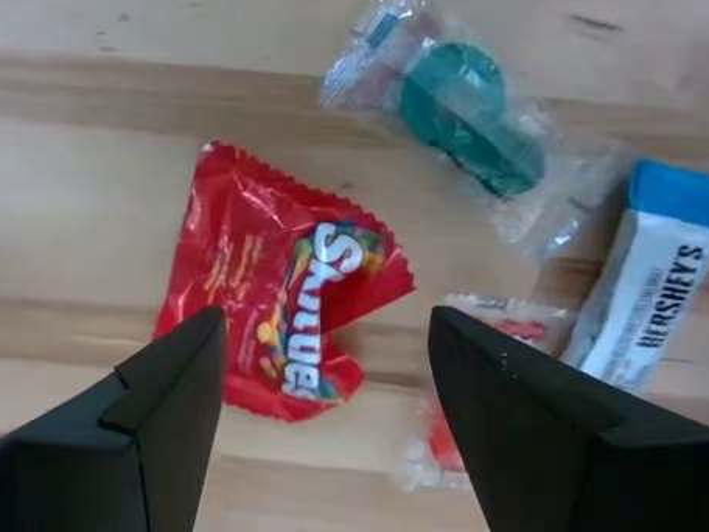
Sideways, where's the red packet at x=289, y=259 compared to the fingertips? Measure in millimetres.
11 mm to the left
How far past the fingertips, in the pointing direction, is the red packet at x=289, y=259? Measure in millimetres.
33 mm
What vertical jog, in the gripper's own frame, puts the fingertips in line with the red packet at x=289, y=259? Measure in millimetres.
5 mm up
